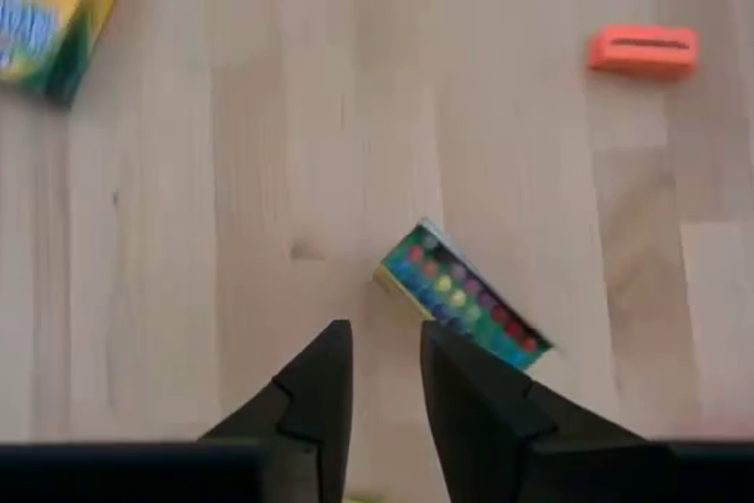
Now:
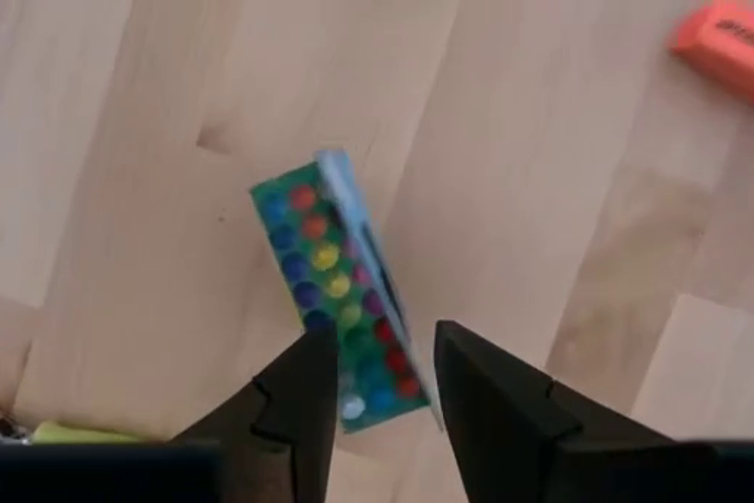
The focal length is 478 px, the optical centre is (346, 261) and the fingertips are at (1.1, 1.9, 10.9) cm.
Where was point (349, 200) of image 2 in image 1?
[446, 243]
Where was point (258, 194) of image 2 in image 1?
[387, 262]
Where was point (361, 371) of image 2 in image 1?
[495, 342]
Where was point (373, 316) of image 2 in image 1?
[487, 307]
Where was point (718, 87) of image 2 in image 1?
[634, 79]
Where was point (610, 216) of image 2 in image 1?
[604, 193]
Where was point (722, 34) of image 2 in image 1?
[620, 47]
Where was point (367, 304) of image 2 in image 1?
[480, 302]
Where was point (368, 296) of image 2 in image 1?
[479, 297]
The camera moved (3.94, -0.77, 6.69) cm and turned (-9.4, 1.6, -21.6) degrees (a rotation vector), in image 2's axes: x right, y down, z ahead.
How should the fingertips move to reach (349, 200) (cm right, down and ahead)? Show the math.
In image 1: (446, 243)
Lens distortion: small
Without the rotation = (446, 243) rotated by (9.4, -1.6, 21.6) degrees = (448, 202)
Parallax in x = 448 - 349 = 99 px
Pixels from centre = 448 - 346 = 102 px
Depth = (focal length * move right - pixels from centre * move ahead) / parallax = (478 * 3.94 - 102 * 6.69) / 99 = (1883.32 - 682.38) / 99 = 1200.94 / 99 = 12.1 cm
Right of the camera = (x - centre x) * depth / focal length = (349 - 346) * 12.1 / 478 = 0.1 cm
Down from the camera = (y - centre y) * depth / focal length = (200 - 261) * 12.1 / 478 = -1.5 cm
Offset = (right, down, depth) - fingertips = (0.1, -1.5, 12.1) - (1.1, 1.9, 10.9) = (-1.0, -3.4, 1.2) cm
Is that point where the fingertips would close? no
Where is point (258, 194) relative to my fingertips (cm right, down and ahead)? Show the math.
In image 1: (387, 262)
Lens distortion: small
Without the rotation = (387, 262) rotated by (9.4, -1.6, 21.6) degrees = (386, 198)
Parallax in x = 386 - 258 = 128 px
Pixels from centre = 386 - 346 = 40 px
Depth = (focal length * move right - pixels from centre * move ahead) / parallax = (478 * 3.94 - 40 * 6.69) / 128 = (1883.32 - 267.6) / 128 = 1615.72 / 128 = 12.6 cm
Right of the camera = (x - centre x) * depth / focal length = (258 - 346) * 12.6 / 478 = -2.3 cm
Down from the camera = (y - centre y) * depth / focal length = (194 - 261) * 12.6 / 478 = -1.8 cm
Offset = (right, down, depth) - fingertips = (-2.3, -1.8, 12.6) - (1.1, 1.9, 10.9) = (-3.4, -3.7, 1.7) cm
Is that point where the fingertips would close? no
